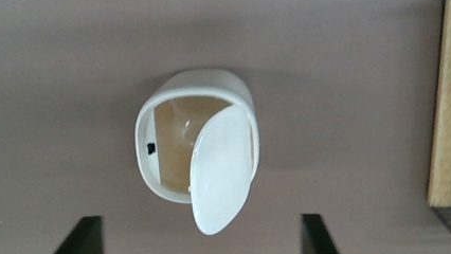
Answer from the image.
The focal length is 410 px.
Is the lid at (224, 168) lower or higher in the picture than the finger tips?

Higher

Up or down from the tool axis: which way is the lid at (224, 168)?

Down

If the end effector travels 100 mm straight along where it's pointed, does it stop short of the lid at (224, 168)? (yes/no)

Yes

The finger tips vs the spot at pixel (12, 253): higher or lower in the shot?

Higher

